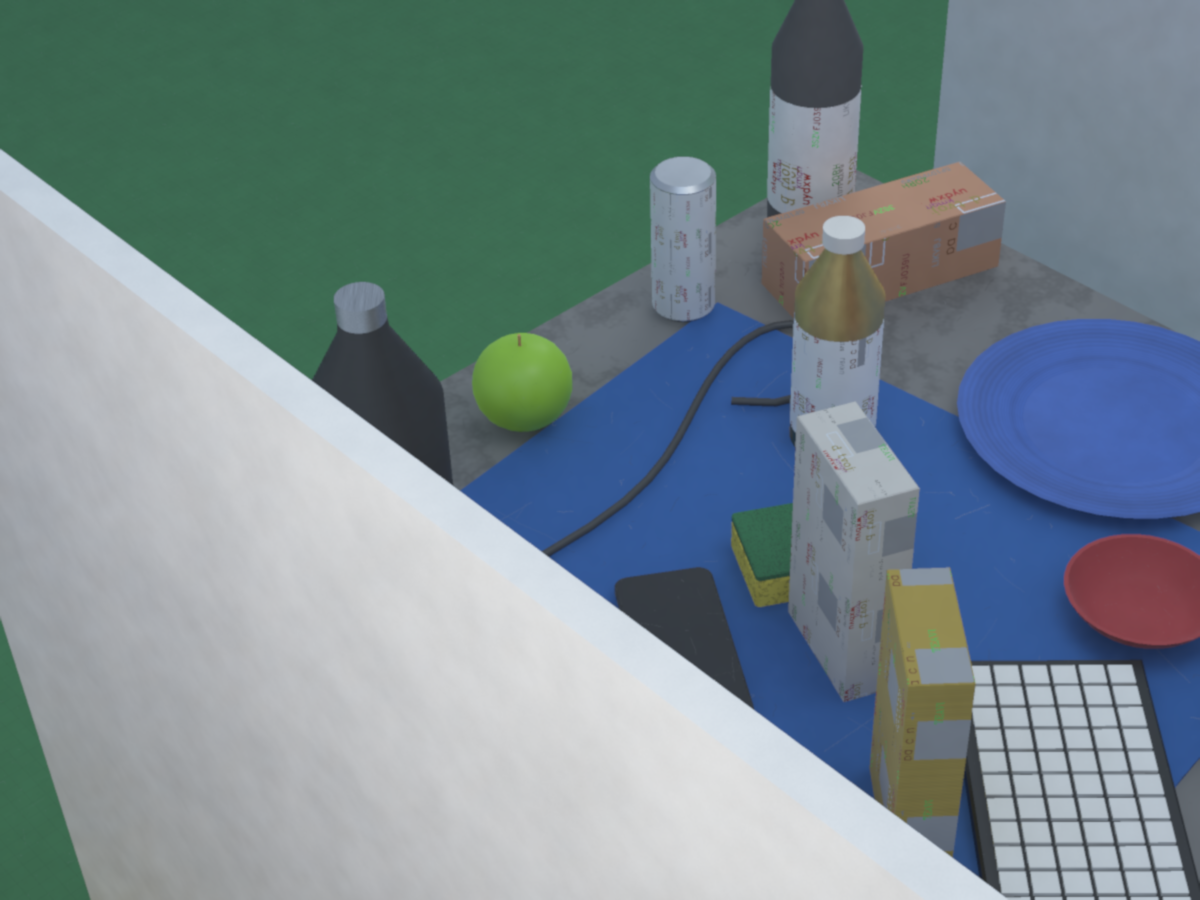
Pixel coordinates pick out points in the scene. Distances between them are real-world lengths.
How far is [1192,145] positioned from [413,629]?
3.662 ft

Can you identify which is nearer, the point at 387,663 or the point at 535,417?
the point at 387,663

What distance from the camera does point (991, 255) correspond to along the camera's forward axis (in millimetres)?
1705

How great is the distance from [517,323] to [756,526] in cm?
160.6

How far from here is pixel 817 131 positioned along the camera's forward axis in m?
1.653

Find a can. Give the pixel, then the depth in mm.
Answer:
(683, 238), 1606 mm

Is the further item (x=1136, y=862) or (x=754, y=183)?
(x=754, y=183)

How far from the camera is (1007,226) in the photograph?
1.965m

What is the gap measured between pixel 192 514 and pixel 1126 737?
2.057 feet

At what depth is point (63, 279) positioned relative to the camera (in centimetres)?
100.5

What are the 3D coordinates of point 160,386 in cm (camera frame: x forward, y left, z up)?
(97.2, 21.5, 3.1)

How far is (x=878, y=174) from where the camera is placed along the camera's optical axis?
327.6 centimetres

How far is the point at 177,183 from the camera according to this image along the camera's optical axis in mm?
3322

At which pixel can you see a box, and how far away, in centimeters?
[922, 704], 111.3 centimeters

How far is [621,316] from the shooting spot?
167.9 centimetres

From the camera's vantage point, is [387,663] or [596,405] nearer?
[387,663]

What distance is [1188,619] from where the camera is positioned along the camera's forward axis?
4.514 feet

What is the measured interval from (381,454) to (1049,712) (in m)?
0.622

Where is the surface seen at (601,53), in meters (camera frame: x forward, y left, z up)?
(3.613, -0.003, 0.722)
